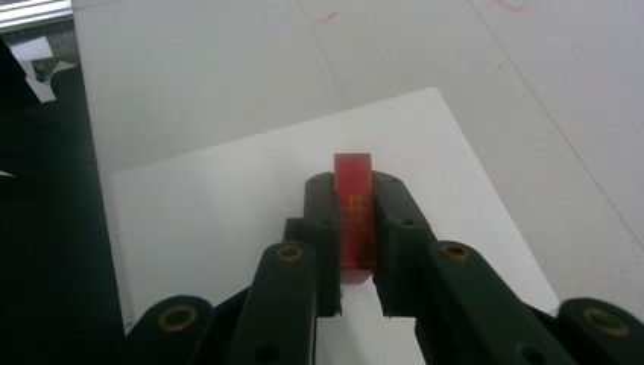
Of the paper near (220, 206) and the small red block near (353, 213), the more distant from the viewpoint is the paper.
Looking through the camera, the point at (416, 137) is about 14.7 centimetres away.
The scene depth at the point at (438, 215) is 13.4 centimetres.
Of the point at (564, 169) and the point at (403, 233), nearest the camera position is the point at (403, 233).
Measured from the camera, the point at (266, 244) is 12.5 centimetres away.
The point at (271, 295) is at a depth of 5.8 centimetres.
The point at (82, 314) sits 12.1 centimetres from the camera.
